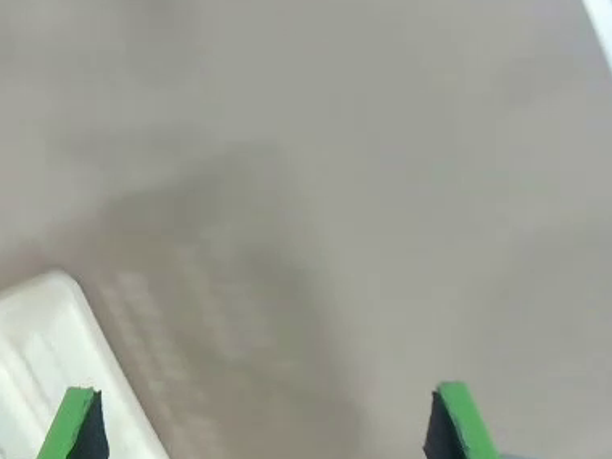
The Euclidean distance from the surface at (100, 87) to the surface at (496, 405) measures 12 inches.
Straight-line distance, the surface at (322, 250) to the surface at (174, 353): 5 inches.
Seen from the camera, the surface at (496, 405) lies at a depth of 14 inches.
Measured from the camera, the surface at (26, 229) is 14 inches away.
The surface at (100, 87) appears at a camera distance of 13 inches.
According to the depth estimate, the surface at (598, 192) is 12 inches from the camera.
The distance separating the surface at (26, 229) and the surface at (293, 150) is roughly 7 inches.
